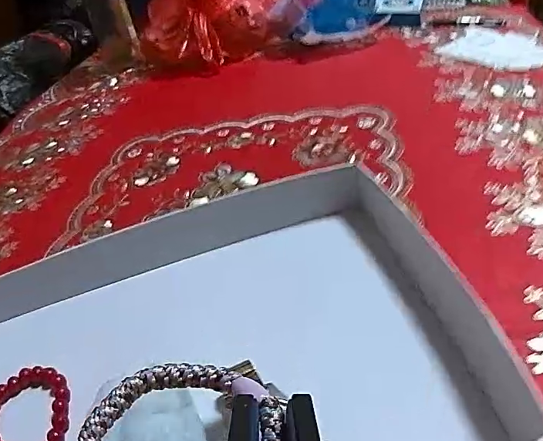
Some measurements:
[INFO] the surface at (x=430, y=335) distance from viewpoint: 22.6 centimetres
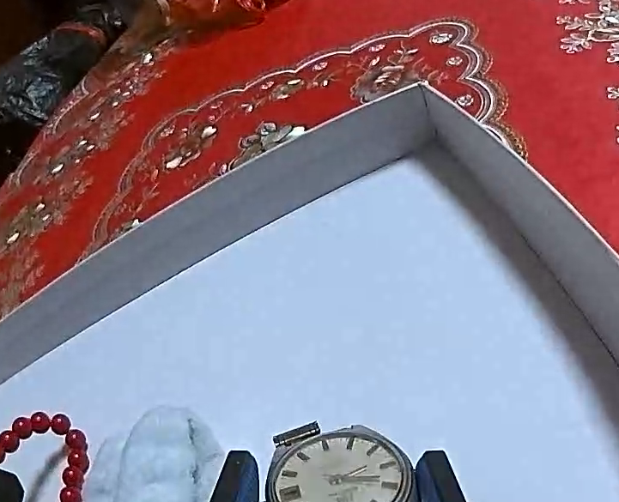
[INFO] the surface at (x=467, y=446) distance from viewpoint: 14.6 centimetres
